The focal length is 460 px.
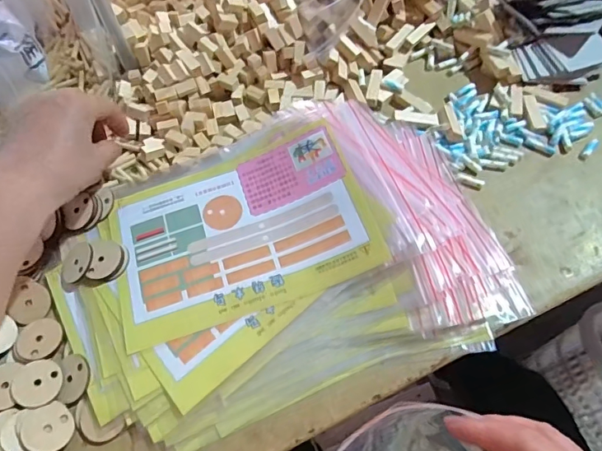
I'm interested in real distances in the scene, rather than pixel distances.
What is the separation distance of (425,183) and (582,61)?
207 millimetres

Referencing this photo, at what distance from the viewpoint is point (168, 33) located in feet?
1.514

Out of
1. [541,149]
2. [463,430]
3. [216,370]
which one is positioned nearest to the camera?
[463,430]

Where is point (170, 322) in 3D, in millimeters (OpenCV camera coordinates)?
(-100, 74, 351)

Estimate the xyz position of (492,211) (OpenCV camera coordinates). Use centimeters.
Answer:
(16.1, -1.2, 40.7)

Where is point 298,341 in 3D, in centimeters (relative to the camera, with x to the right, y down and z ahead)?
(-0.2, 8.6, 34.5)

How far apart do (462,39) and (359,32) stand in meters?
0.104

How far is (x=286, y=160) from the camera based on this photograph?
1.331 feet

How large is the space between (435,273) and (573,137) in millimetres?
203

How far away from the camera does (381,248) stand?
35.3 centimetres

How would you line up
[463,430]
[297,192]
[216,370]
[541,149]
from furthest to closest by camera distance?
[541,149], [297,192], [216,370], [463,430]

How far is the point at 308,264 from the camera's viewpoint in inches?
14.33

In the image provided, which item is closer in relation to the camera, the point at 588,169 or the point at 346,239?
the point at 346,239

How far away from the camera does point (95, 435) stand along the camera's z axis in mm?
324

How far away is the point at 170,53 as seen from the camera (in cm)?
46.1

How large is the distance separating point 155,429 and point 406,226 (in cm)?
23.3

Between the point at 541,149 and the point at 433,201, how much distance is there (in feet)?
0.451

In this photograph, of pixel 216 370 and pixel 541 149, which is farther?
pixel 541 149

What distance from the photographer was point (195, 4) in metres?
0.487

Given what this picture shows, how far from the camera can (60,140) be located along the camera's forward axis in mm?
316

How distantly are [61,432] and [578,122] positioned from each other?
0.498 meters

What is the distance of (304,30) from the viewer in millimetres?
470

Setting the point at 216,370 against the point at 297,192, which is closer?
the point at 216,370
